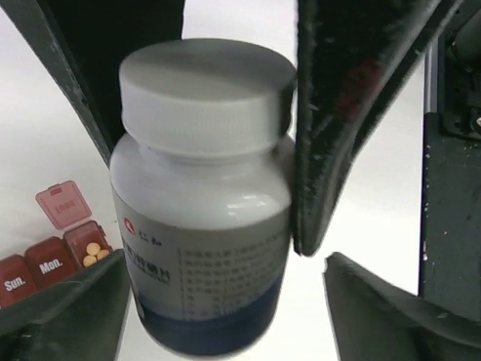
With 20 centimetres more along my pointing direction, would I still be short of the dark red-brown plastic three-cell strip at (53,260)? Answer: Nope.
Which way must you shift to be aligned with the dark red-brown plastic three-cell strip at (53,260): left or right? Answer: Left.
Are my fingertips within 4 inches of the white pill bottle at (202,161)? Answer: Yep.
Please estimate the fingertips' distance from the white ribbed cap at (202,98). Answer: 8.8 centimetres.
